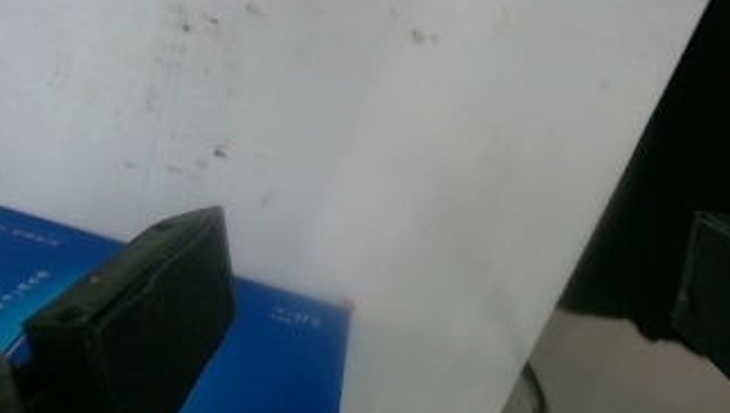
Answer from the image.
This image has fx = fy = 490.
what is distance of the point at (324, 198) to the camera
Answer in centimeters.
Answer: I'd say 32.7 cm.
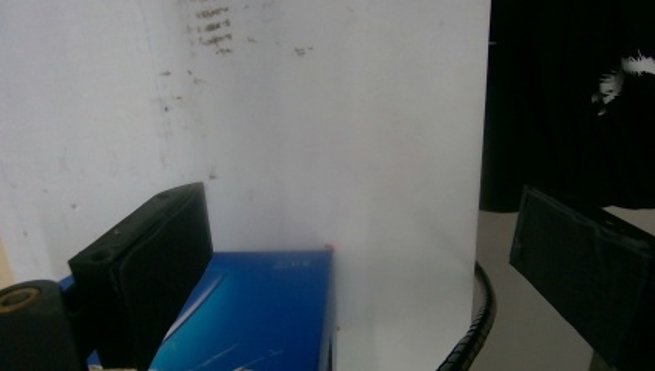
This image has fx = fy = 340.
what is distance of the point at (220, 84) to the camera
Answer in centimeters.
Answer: I'd say 30.6 cm.
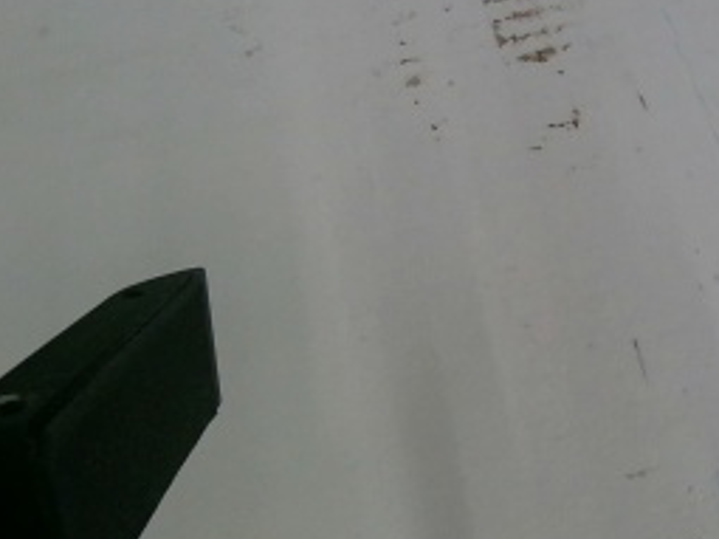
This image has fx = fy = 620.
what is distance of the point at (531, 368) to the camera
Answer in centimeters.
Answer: I'd say 21.2 cm.
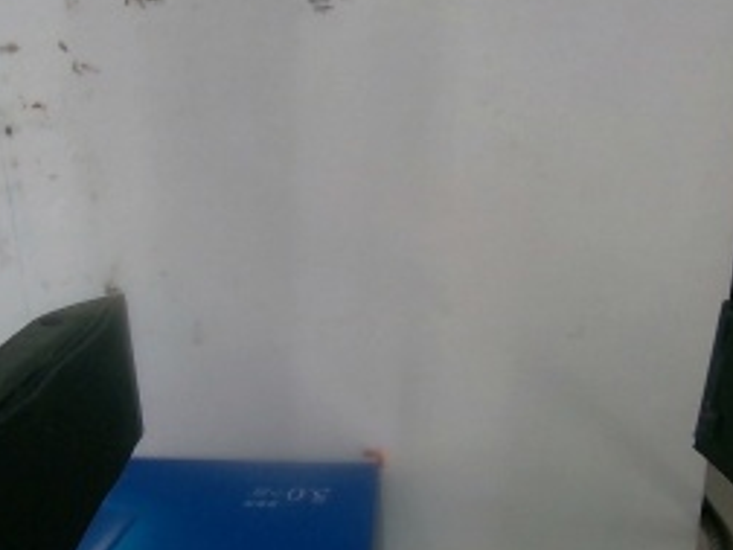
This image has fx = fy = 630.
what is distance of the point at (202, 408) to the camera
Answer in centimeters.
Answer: I'd say 27.9 cm.
